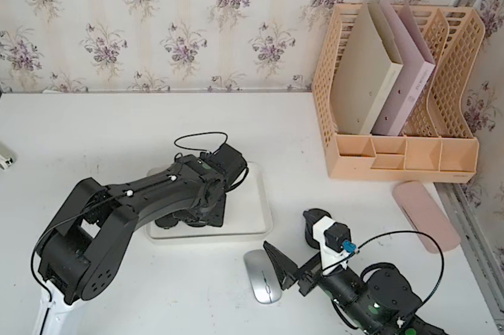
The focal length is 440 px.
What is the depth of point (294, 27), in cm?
113.2
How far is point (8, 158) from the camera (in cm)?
106.1
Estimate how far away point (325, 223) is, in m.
0.661
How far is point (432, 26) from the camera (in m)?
1.060
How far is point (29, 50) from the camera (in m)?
1.172
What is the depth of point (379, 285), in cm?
60.3
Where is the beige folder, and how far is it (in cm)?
(365, 70), 101.8 cm
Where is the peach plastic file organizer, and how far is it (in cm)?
(437, 141), 101.5 cm
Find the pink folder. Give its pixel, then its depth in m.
(416, 72), 0.882 m
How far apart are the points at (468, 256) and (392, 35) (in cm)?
49.6
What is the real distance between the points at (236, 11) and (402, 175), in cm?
55.7
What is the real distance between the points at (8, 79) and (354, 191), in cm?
95.5
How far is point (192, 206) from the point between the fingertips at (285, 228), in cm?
18.1
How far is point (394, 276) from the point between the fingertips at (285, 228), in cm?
19.7
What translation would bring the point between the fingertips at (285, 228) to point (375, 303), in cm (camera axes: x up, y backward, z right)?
-6.7, 16.7, 8.7
